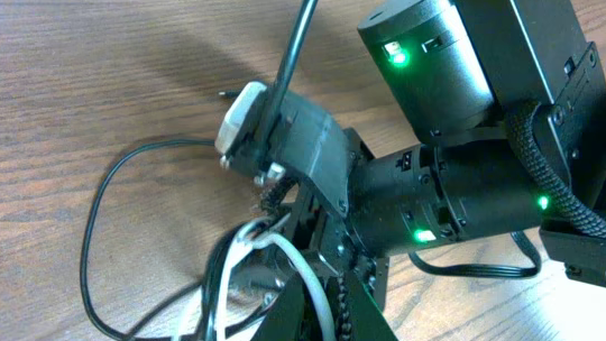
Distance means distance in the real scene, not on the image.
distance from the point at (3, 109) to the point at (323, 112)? around 0.277 m
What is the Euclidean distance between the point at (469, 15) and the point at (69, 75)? around 0.342 m
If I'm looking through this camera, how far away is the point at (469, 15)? around 0.112 m
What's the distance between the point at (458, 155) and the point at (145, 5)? around 0.347 m
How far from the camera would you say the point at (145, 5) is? around 0.369 m
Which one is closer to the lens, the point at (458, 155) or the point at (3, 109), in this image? the point at (458, 155)
